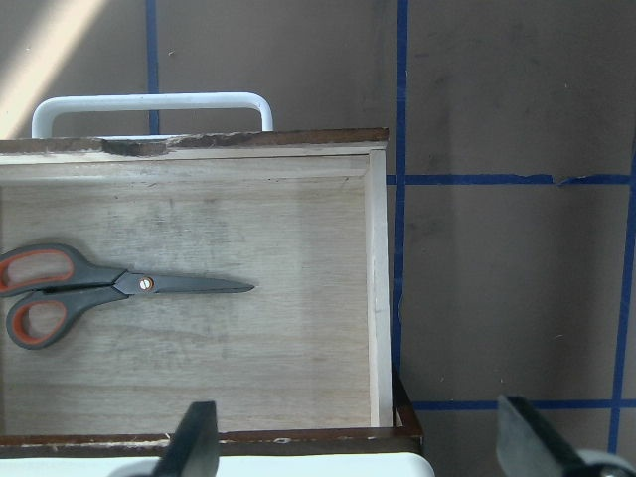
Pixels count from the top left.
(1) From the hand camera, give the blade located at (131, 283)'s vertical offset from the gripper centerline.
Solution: 0.006 m up
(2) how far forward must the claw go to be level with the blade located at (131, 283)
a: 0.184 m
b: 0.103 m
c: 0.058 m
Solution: a
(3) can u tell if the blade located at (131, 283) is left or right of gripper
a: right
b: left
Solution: b
